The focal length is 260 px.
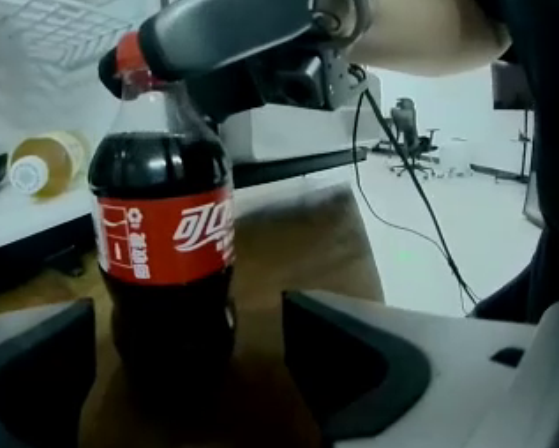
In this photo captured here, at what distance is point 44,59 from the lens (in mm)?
246

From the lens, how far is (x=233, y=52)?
78 millimetres

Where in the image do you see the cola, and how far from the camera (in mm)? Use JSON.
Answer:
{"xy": [164, 231], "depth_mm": 79}

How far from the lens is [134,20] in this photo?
24.5 cm

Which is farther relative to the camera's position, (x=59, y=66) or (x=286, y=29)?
(x=59, y=66)

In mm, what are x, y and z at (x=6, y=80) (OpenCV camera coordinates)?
(-362, -188, 197)

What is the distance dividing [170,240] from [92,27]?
0.37m

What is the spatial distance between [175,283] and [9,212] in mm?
189

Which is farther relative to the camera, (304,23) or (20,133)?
(20,133)

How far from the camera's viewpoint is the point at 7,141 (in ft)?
0.73

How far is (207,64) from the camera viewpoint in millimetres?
74

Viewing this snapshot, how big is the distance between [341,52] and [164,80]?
128 millimetres

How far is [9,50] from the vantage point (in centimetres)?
18.7

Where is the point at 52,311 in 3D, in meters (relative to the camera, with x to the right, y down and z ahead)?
(-0.081, 0.039, 0.076)

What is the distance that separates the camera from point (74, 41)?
0.26 metres

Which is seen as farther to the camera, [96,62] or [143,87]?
[96,62]

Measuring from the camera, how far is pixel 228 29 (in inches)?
2.92

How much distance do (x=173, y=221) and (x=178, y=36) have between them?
0.06 meters
